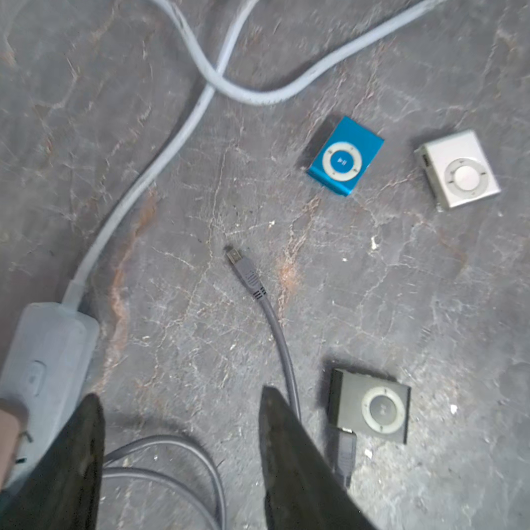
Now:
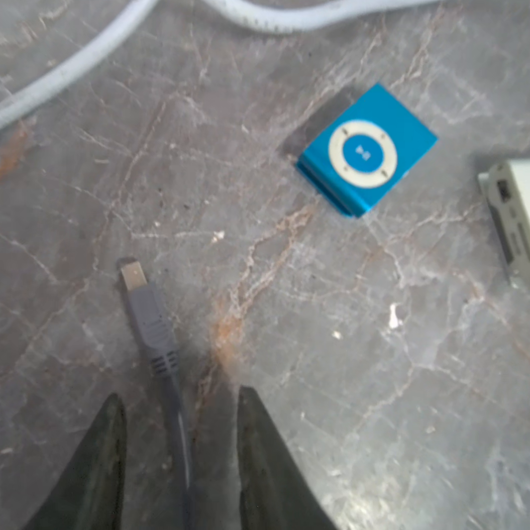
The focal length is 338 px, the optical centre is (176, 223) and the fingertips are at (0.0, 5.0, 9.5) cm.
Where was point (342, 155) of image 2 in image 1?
[330, 166]
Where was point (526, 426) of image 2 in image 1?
[449, 282]
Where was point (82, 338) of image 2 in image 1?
[215, 291]
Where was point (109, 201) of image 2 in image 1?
[209, 219]
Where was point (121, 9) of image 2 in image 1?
[188, 110]
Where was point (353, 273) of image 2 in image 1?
[348, 225]
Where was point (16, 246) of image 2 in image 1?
[168, 255]
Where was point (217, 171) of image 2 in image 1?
[263, 187]
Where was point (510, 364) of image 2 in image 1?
[439, 253]
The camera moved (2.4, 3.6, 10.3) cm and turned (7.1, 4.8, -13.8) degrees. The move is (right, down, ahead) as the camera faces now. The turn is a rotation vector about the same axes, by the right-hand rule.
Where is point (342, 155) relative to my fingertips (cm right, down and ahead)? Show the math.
Match in image 1: (330, 166)
Lens distortion: small
Corrected for the turn = (330, 166) rotated by (-7.1, -4.8, 13.8) degrees = (300, 243)
Shift in y = 243 - 155 = 88 px
Pixels from centre = 243 - 223 = 20 px
Depth = (focal length * move down - pixels from centre * move ahead) / shift = (338 * 3.6 - 20 * 10.3) / 88 = (1216.8 - 206) / 88 = 1010.8 / 88 = 11.5 cm
Right of the camera = (x - centre x) * depth / focal length = (342 - 176) * 11.5 / 338 = 5.6 cm
Down from the camera = (y - centre y) * depth / focal length = (155 - 223) * 11.5 / 338 = -2.3 cm
Offset = (right, down, depth) - fingertips = (5.6, -2.3, 11.5) - (0.0, 5.0, 9.5) = (5.6, -7.3, 2.0) cm
Is that point where the fingertips would close? no
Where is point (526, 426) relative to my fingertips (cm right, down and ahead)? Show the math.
Match in image 1: (449, 282)
Lens distortion: small
Corrected for the turn = (449, 282) rotated by (-7.1, -4.8, 13.8) degrees = (389, 381)
Shift in x = 389 - 526 = -137 px
Pixels from centre = 389 - 176 = 213 px
Depth = (focal length * move right - pixels from centre * move ahead) / shift = (338 * 2.4 - 213 * 10.3) / (-137) = (811.2 - 2193.9) / (-137) = -1382.7 / (-137) = 10.1 cm
Right of the camera ~ 10.5 cm
Down from the camera ~ 5.7 cm
Offset = (right, down, depth) - fingertips = (10.5, 5.7, 10.1) - (0.0, 5.0, 9.5) = (10.5, 0.7, 0.6) cm
Is that point where the fingertips would close? no
